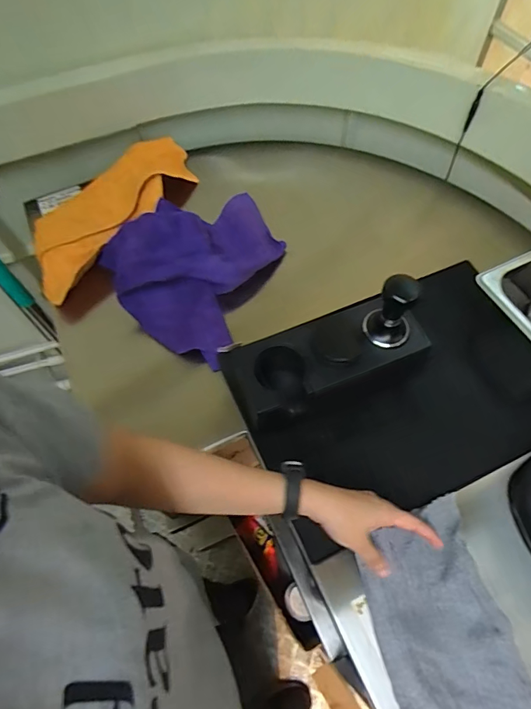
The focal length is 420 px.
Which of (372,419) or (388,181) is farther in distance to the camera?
(388,181)

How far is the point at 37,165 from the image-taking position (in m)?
0.82

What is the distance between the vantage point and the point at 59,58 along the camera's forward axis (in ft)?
2.35

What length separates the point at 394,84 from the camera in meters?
0.74

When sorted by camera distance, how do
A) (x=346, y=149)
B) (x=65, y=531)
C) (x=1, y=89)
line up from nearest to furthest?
(x=65, y=531), (x=1, y=89), (x=346, y=149)

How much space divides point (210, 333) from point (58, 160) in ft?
1.67

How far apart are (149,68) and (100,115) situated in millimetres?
125

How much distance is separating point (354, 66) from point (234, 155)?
0.29m

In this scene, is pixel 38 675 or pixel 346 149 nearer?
pixel 38 675

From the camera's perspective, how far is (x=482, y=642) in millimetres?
434

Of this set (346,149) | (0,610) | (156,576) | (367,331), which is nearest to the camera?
(0,610)

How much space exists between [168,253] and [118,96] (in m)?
0.36

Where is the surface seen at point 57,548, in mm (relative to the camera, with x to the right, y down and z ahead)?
(-101, 94, 205)

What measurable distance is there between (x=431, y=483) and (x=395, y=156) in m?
0.64

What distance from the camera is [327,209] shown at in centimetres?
100.8

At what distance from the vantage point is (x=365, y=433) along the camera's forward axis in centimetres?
55.7

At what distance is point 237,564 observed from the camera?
1.25 metres

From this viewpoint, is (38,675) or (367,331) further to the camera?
(367,331)

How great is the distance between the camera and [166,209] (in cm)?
65.7

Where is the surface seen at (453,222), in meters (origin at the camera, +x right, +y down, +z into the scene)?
(0.400, -0.280, 0.901)

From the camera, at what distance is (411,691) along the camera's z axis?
41.0cm

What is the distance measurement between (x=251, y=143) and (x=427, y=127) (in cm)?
34.7

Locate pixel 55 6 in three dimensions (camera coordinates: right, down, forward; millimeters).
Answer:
(-280, -464, 565)
